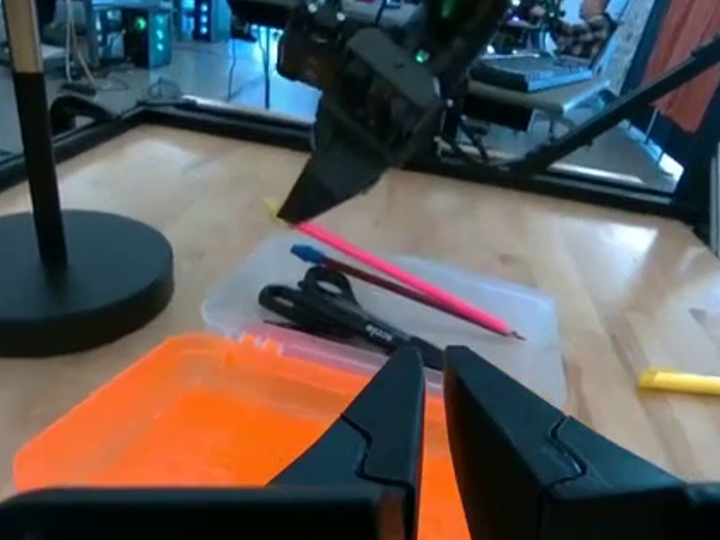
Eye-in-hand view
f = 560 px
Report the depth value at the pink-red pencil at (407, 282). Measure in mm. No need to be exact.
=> about 407 millimeters
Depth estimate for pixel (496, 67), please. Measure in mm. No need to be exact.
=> about 1016 millimeters
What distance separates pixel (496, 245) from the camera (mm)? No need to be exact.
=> about 552 millimeters
